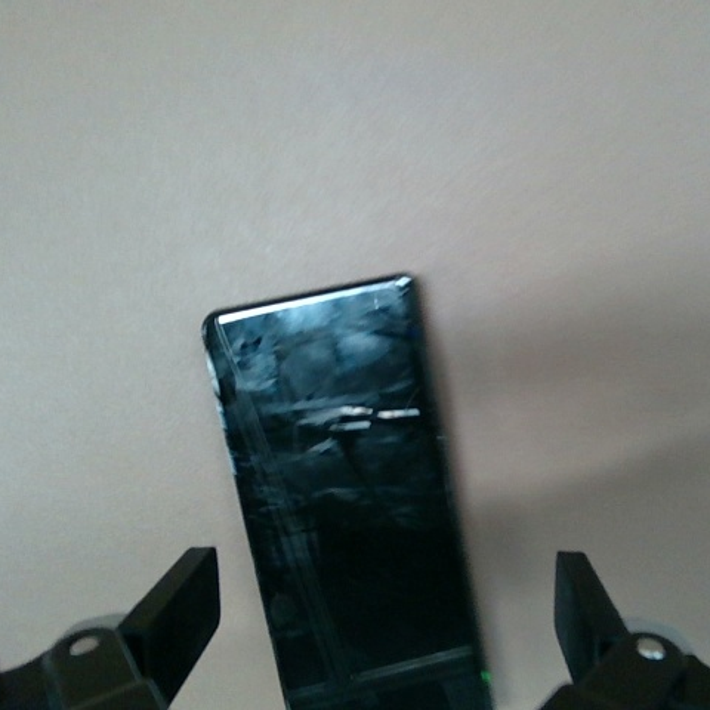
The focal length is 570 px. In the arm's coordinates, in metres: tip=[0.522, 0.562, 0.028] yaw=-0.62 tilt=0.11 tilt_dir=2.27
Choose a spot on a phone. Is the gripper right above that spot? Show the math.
Phone: at (345, 496)
Going straight down, the gripper lands at: (404, 529)
Gap right in the picture ≈ -0.020 m
Gap up in the picture ≈ 0.012 m
Picture right, in the arm's axes = (cos(yaw), sin(yaw)) = (cos(-0.62), sin(-0.62)) = (0.814, -0.581)
Picture up, in the arm's axes = (-sin(yaw), cos(yaw)) = (0.581, 0.814)
Move = gap right × picture right + gap up × picture up = -0.020 × (0.814, -0.581) + 0.012 × (0.581, 0.814) = (-0.009, 0.021) m
Goal = tip + move = (0.522, 0.562) + (-0.009, 0.021) = (0.513, 0.583) m
Length of the move = √((-0.009)² + 0.021²) = 0.023 m
Lined up (within 0.02 m)? 0.023 ≥ 0.02, so no
